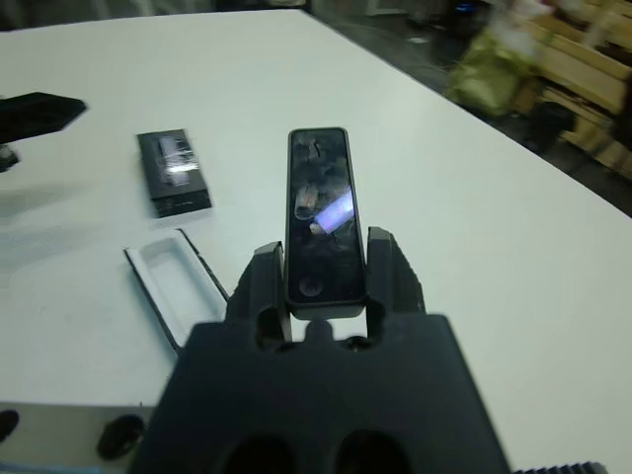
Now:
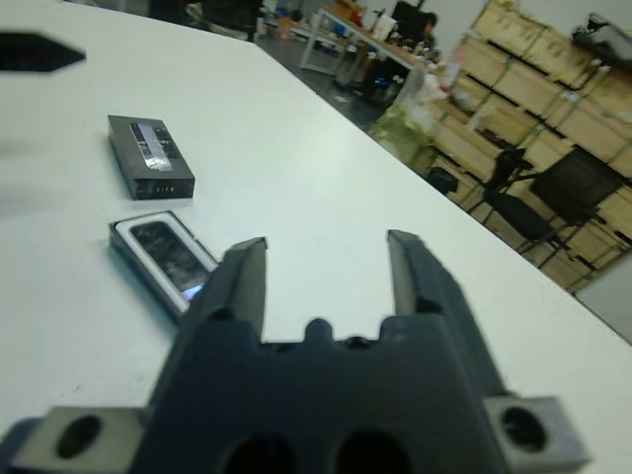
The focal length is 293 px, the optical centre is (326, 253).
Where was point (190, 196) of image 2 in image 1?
[209, 205]
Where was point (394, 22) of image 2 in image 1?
out of view
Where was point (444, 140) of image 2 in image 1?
[553, 66]
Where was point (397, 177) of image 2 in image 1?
[462, 136]
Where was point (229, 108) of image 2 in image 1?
[263, 94]
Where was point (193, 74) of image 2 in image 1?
[229, 65]
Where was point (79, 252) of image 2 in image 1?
[106, 278]
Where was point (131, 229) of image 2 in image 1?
[145, 251]
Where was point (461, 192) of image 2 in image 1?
[583, 130]
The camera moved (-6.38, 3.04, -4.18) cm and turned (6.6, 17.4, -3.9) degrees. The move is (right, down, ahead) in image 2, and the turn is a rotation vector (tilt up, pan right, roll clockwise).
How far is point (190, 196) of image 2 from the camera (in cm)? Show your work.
Same point in image 1: (209, 205)
Lens distortion: small
Corrected for the turn = (209, 205) rotated by (-6.6, -17.4, 3.9) degrees = (94, 221)
Shift in x = 94 - 190 = -96 px
Pixels from centre = 94 - 326 = -232 px
Depth = (focal length · move right - pixels from centre · move ahead) / shift = (293 · (-6.38) - (-232) · (-4.18)) / (-96) = (-1869.34 - 969.76) / (-96) = -2839.1 / (-96) = 29.6 cm
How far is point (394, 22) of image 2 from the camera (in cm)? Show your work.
Same point in image 1: out of view, so can't triangulate
Depth ≈ 319.1 cm
